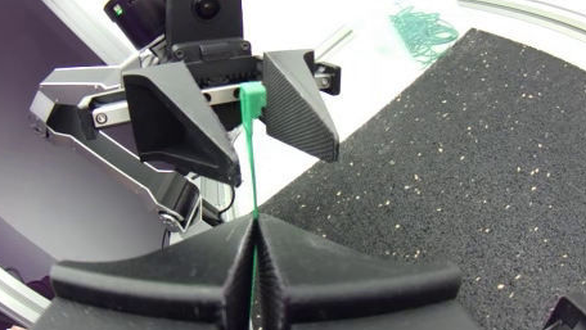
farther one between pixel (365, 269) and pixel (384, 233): pixel (384, 233)
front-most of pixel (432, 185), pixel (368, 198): pixel (432, 185)
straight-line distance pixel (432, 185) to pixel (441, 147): 60mm
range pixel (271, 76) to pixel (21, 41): 2695mm
